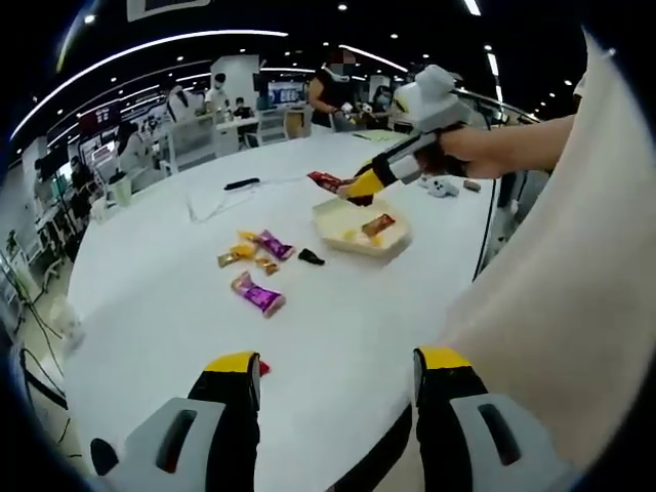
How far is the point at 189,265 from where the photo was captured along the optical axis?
358 mm

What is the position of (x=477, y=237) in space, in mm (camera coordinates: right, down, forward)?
(376, -36, 477)

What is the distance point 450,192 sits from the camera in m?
0.663

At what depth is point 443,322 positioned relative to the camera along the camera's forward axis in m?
0.291

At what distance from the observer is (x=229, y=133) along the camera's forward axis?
2314mm

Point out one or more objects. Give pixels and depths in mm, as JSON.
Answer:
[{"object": "red packet", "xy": [328, 181], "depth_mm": 293}, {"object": "round white table", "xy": [164, 308], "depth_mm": 279}, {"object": "container", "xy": [343, 218], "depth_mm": 490}, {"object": "orange-brown snack", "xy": [377, 223], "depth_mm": 462}]

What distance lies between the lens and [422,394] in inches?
2.82

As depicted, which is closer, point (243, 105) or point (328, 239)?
point (328, 239)

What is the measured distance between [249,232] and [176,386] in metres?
0.322

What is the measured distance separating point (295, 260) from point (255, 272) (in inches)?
2.92

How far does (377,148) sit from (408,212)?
748 mm

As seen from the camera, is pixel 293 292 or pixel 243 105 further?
pixel 243 105

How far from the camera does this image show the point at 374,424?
7.21 inches

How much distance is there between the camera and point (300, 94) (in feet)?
14.141

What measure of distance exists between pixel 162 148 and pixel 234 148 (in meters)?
1.091

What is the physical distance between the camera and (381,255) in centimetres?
40.5

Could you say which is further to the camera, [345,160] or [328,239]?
[345,160]

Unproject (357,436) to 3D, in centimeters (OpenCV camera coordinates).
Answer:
(2.7, 20.2, 17.3)
